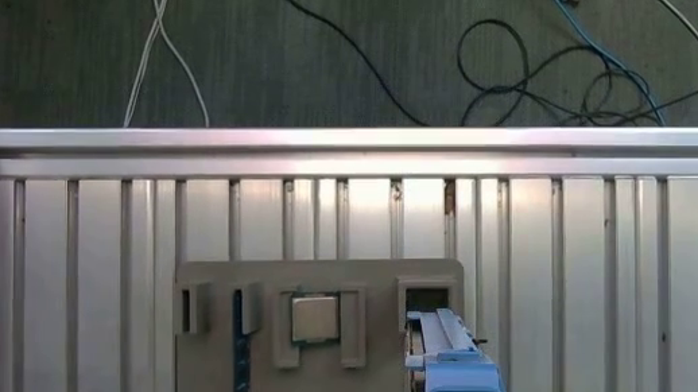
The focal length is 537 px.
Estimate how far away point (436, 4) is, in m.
1.245
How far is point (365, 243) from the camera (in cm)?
39.7
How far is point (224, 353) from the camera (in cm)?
38.5
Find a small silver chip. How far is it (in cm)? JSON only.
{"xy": [313, 316], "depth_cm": 37.7}
